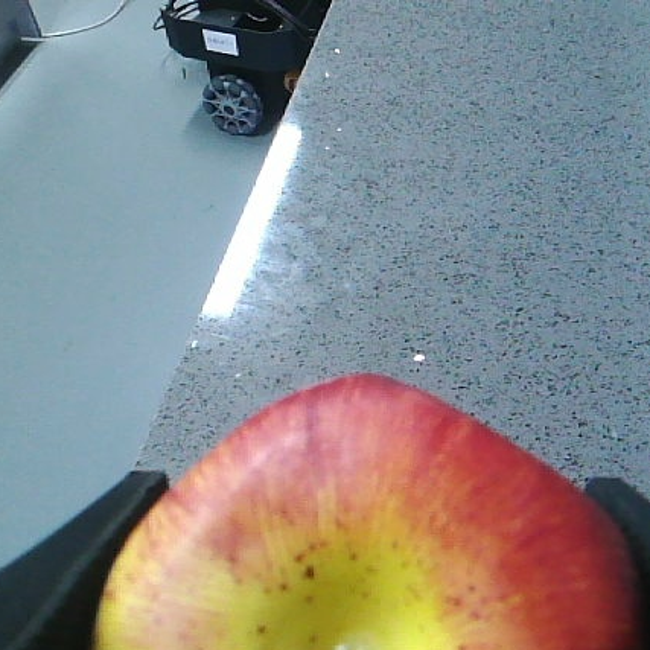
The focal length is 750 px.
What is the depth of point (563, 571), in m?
0.09
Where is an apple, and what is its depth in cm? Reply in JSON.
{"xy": [369, 563], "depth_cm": 8.7}
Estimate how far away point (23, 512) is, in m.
1.30
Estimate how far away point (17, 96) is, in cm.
206.1
